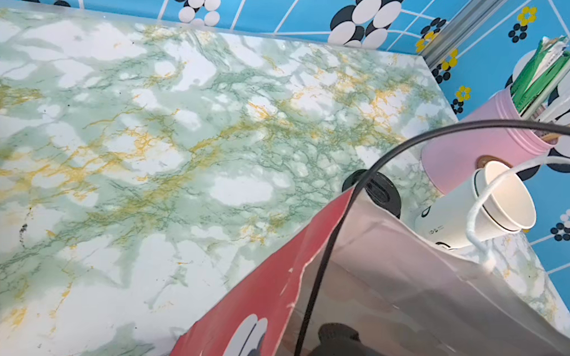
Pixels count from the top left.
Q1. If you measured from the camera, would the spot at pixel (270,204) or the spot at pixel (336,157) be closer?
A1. The spot at pixel (270,204)

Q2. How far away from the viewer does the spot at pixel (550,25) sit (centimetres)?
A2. 74.4 cm

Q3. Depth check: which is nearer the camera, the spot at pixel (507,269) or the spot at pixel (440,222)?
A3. The spot at pixel (440,222)

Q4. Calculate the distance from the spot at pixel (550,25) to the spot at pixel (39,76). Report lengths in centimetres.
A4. 83.3 cm

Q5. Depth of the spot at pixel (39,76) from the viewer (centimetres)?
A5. 38.1 cm

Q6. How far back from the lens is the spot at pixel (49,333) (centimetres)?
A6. 28.0 cm

